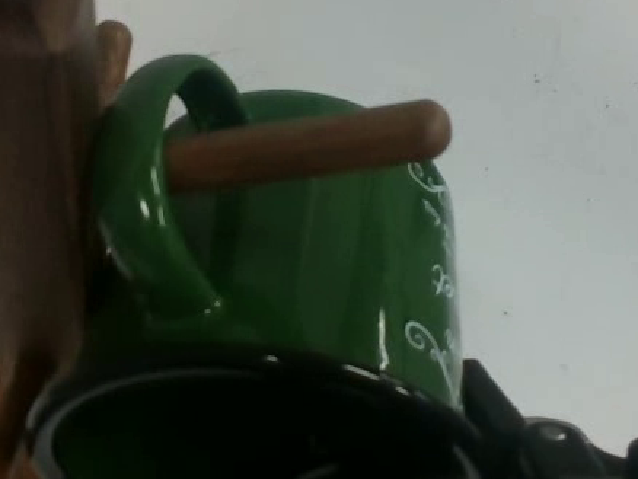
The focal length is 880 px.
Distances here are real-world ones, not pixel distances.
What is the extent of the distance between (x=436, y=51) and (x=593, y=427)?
9.63 inches

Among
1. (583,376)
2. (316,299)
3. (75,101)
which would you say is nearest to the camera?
(75,101)

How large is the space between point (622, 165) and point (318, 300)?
0.44 meters

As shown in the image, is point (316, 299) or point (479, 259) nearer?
point (316, 299)

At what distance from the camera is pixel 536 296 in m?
0.48

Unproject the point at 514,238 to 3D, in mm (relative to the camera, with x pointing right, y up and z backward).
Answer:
(110, 1, -499)

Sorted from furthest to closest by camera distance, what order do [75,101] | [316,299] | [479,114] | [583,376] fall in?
[479,114] → [583,376] → [316,299] → [75,101]

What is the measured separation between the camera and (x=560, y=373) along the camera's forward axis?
1.524 ft

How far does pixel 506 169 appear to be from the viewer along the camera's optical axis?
1.705 feet

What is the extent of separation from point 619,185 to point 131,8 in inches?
12.12

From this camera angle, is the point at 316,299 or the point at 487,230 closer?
the point at 316,299

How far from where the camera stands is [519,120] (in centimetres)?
53.9

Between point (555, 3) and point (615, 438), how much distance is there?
0.29m

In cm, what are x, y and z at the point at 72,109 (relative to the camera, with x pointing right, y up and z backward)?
(-3.4, 1.8, -12.2)

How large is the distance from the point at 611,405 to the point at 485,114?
18.6 cm

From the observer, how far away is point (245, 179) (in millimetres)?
142

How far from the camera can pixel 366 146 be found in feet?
0.44

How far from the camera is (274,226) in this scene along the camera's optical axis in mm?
157

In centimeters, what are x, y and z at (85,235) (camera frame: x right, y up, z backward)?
(-4.1, 0.1, -15.3)

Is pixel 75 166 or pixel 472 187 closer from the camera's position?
pixel 75 166

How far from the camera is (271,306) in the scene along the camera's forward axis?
0.466 ft

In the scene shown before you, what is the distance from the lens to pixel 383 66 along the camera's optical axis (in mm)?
539

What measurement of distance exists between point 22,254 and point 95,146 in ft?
0.10
